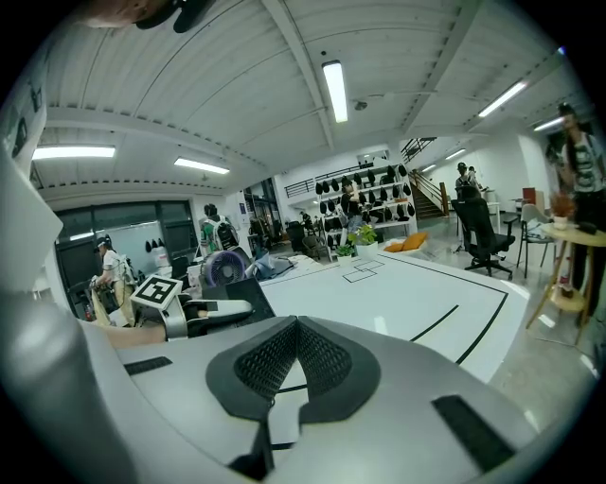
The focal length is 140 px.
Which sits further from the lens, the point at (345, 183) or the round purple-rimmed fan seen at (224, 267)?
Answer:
the point at (345, 183)
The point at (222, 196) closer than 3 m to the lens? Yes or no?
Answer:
no
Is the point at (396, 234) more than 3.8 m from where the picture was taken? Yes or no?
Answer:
no
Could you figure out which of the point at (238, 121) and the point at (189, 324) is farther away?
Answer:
the point at (238, 121)
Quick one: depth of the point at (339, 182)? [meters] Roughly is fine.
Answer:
2.9 m
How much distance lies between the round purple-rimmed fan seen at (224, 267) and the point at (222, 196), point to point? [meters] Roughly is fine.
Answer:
4.7 m
